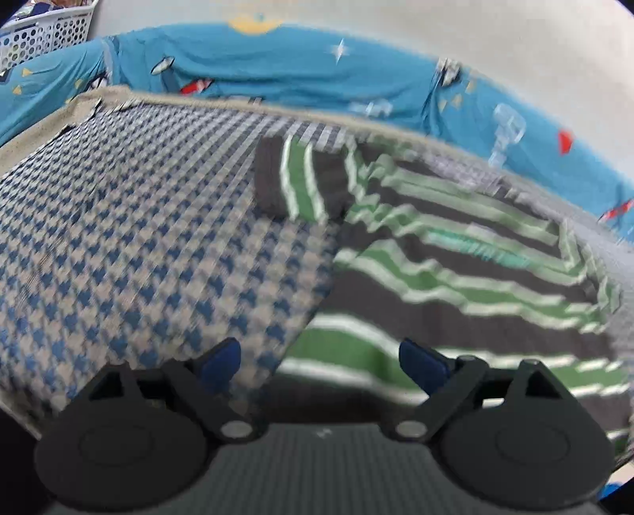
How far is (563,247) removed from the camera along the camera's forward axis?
1.182 ft

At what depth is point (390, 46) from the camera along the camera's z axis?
42.6 centimetres

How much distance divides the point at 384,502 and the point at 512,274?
0.304m

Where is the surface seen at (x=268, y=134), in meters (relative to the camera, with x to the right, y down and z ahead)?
(-0.080, -0.201, 0.387)

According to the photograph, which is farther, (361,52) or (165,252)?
(361,52)

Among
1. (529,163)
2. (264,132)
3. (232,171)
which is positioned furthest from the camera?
(529,163)

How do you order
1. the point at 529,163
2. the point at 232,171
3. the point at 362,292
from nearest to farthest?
the point at 362,292 < the point at 232,171 < the point at 529,163

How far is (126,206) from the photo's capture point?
0.234 metres

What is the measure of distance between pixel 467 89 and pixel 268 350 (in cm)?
57.0

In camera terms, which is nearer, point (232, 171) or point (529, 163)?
point (232, 171)

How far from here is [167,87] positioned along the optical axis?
17.61 inches

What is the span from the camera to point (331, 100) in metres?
0.466

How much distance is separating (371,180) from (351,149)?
67 millimetres

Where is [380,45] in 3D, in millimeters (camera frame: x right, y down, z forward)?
(105, -425, 423)

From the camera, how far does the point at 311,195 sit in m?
0.294

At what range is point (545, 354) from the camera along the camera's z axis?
0.680 ft

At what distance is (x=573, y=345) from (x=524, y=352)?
8.6cm

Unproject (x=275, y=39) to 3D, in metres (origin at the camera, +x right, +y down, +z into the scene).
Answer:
(-0.088, -0.431, 0.415)

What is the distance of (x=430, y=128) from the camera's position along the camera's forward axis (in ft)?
1.573

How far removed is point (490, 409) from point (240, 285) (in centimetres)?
17.7

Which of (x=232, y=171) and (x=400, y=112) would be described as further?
(x=400, y=112)

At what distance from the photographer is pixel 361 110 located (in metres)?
0.473

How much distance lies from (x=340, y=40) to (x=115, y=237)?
0.495 metres
